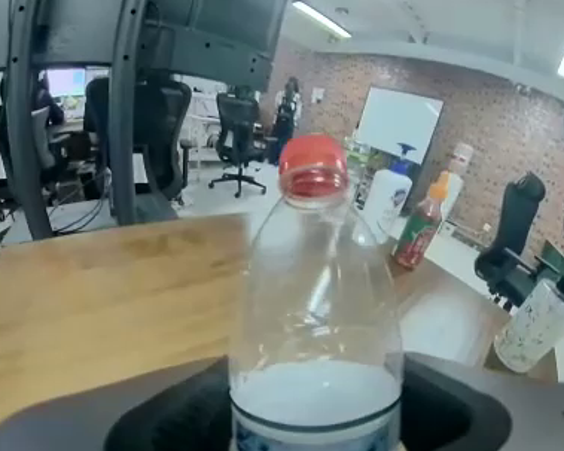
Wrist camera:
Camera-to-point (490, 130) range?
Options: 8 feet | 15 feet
8 feet
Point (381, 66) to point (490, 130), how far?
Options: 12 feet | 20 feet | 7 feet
7 feet
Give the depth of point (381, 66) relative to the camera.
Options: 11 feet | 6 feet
11 feet
